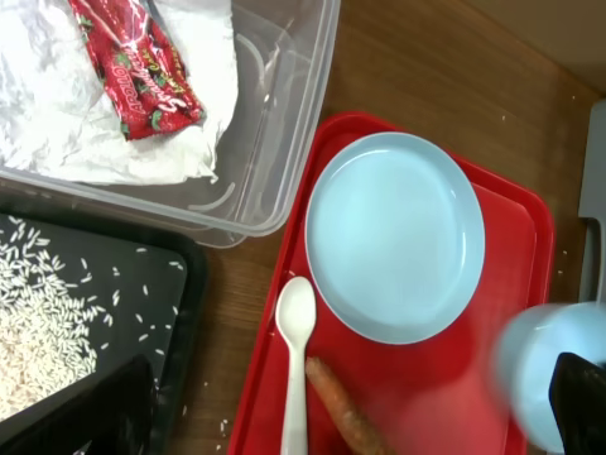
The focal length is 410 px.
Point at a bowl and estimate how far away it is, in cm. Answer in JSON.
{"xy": [395, 220], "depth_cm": 37.9}
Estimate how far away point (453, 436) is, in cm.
39.3
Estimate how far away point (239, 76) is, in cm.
32.3
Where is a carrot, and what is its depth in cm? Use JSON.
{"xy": [361, 436], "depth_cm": 32.4}
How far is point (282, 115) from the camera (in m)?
0.334
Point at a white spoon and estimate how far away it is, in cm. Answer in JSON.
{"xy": [297, 297], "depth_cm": 32.5}
